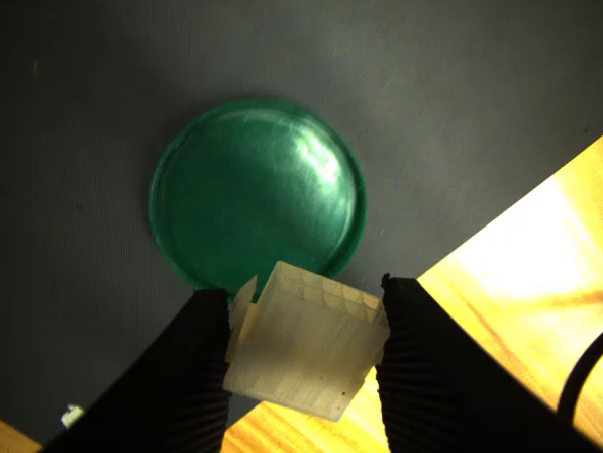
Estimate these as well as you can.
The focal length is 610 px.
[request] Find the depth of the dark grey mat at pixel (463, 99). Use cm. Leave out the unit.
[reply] 19.8
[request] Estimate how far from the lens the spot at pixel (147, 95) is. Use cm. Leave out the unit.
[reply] 18.5
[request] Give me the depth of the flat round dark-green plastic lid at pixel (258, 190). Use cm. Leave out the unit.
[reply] 19.7
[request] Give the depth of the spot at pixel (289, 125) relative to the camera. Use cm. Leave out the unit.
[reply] 19.2
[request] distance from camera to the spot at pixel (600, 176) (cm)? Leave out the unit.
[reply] 21.7
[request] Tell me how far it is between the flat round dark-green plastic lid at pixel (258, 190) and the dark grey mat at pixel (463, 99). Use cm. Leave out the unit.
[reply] 7.2
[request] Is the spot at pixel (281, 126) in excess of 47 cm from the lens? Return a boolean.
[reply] false
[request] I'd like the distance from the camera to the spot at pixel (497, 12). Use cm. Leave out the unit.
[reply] 18.9
